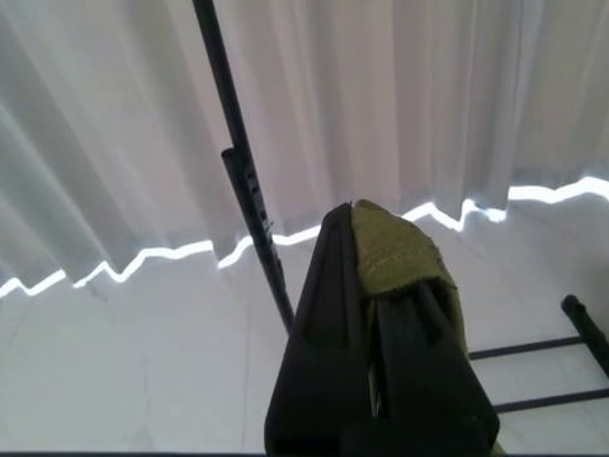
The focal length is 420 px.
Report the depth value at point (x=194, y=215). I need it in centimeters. Around 139.2 centimeters.
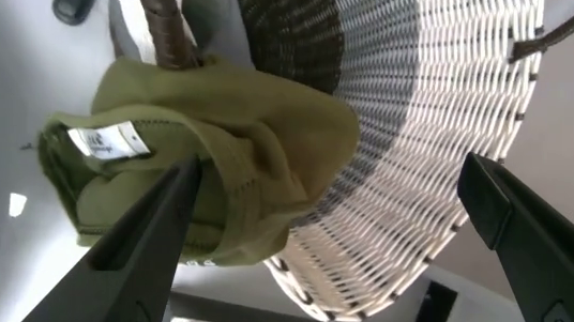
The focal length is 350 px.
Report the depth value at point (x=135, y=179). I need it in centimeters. Around 16.1 centimeters.
